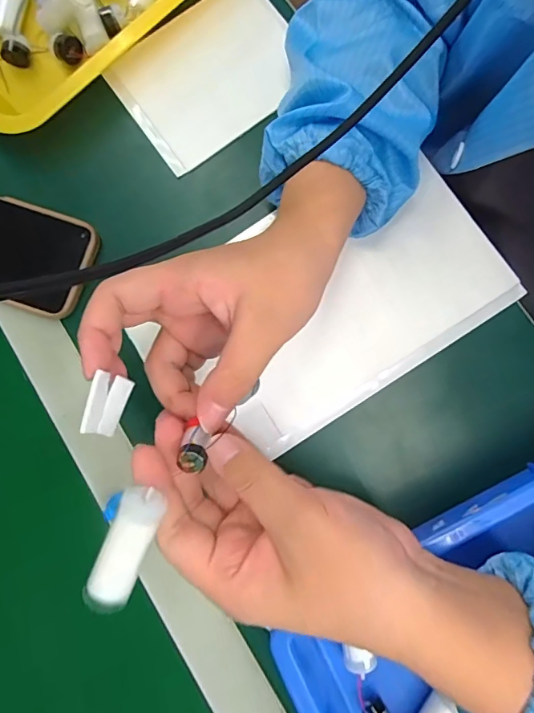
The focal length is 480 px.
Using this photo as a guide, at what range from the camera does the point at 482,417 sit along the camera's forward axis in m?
0.353

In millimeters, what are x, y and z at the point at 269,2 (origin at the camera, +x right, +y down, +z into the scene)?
(3, -319, 388)

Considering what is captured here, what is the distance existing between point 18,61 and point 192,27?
5.70 inches

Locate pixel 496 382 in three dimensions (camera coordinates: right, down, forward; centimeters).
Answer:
(17.1, 1.4, 35.1)

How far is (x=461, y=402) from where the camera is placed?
0.352 metres

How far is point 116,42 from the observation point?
1.136 ft

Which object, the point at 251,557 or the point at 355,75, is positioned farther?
the point at 355,75

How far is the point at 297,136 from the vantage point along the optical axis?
11.32 inches

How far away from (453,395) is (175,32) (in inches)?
14.62

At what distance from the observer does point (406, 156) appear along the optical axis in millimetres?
301

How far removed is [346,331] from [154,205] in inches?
7.05

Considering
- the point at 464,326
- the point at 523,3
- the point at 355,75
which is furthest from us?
the point at 464,326

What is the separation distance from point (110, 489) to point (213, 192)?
0.235m

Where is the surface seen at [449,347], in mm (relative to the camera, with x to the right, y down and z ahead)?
(134, -12, 345)

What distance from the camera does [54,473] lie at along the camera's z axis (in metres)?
0.467

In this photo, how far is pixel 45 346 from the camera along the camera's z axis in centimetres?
37.1

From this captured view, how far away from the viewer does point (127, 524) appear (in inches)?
8.95

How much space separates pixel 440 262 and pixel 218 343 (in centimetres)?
18.2

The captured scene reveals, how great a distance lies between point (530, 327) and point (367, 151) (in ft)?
0.601

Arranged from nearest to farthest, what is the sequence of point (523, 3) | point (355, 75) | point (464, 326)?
point (523, 3)
point (355, 75)
point (464, 326)

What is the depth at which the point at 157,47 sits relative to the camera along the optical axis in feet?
1.235

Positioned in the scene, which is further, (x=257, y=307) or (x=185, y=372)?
(x=185, y=372)

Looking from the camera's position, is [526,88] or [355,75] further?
[355,75]
